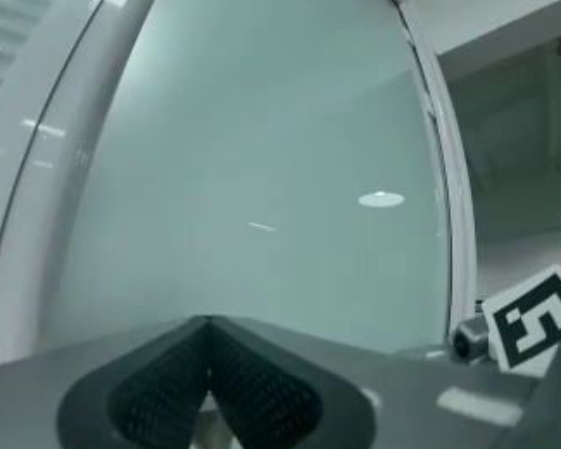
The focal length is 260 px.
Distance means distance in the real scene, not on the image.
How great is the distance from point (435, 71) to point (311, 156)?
2.752ft

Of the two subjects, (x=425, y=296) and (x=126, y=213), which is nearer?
(x=126, y=213)

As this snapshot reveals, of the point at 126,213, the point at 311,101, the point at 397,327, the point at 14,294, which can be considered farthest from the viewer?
the point at 397,327

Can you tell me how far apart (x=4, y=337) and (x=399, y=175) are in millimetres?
604

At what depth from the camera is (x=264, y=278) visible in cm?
26.9

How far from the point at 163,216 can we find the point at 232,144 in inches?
4.17

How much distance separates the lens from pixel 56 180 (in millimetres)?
120

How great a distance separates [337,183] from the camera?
370 millimetres

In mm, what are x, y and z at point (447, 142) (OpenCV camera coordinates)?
(517, -231, 742)

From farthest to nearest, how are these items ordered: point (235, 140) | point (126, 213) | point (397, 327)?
point (397, 327) → point (235, 140) → point (126, 213)

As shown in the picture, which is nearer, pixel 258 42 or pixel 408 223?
pixel 258 42

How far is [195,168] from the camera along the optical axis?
0.224m

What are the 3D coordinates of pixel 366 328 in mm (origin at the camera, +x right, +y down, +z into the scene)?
(134, 157, 395)

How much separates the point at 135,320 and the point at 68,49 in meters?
0.217

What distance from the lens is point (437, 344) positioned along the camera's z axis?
0.597m

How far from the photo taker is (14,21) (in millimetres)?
92

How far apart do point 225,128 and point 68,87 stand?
0.504 ft

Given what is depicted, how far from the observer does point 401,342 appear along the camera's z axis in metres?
0.474

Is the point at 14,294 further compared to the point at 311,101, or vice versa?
the point at 311,101

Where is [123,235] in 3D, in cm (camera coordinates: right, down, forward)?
(-11.9, 1.1, 17.6)

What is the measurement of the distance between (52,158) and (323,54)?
43.8cm

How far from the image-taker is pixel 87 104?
0.134 meters

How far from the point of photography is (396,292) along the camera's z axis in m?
0.465
